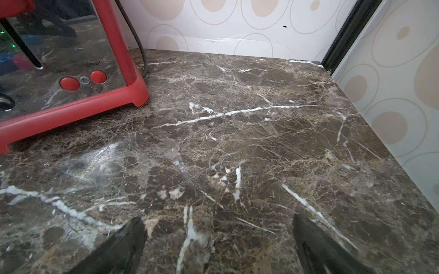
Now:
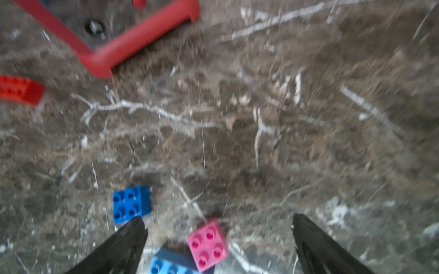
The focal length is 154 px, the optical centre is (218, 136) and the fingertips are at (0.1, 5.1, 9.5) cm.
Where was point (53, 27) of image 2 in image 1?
out of view
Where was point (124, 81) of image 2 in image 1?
[29, 160]
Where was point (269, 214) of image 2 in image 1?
out of view
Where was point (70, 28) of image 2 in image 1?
out of view
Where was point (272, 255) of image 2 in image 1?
out of view
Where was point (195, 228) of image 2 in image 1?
out of view
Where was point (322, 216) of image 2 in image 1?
out of view
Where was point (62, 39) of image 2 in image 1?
out of view
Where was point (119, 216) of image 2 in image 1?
out of view
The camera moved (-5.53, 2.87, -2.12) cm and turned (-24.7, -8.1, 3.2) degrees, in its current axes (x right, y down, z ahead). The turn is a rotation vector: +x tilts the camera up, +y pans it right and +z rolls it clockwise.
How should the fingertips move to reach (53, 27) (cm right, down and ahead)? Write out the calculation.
Same point in image 1: out of view, so can't triangulate
Depth ≈ 15.3 cm
Right of the camera ≈ -16.5 cm
Down from the camera ≈ -10.1 cm
From the fingertips = (right, down, depth) − fingertips = (-16.5, -10.1, 15.3) − (0.1, 5.1, 9.5) = (-16.6, -15.2, 5.8) cm
Would the fingertips close on that exact spot? no
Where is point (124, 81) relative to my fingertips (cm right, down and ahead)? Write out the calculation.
Same point in image 1: (29, 160)
Lens distortion: small
With the camera's turn undone = (29, 160) rotated by (24.7, 8.1, -3.2) degrees = (73, 102)
Shift in x = 73 − 124 = -51 px
Pixels from centre = 73 − 218 = -145 px
Depth = (focal length × move right − pixels from centre × move ahead) / shift = (154 × (-5.53) − (-145) × (-2.12)) / (-51) = (-851.62 − 307.4) / (-51) = -1159.02 / (-51) = 22.7 cm
Right of the camera ≈ -14.0 cm
Down from the camera ≈ -7.5 cm
From the fingertips = (right, down, depth) − fingertips = (-14.0, -7.5, 22.7) − (0.1, 5.1, 9.5) = (-14.1, -12.6, 13.2) cm
Would the fingertips close on that exact spot? no
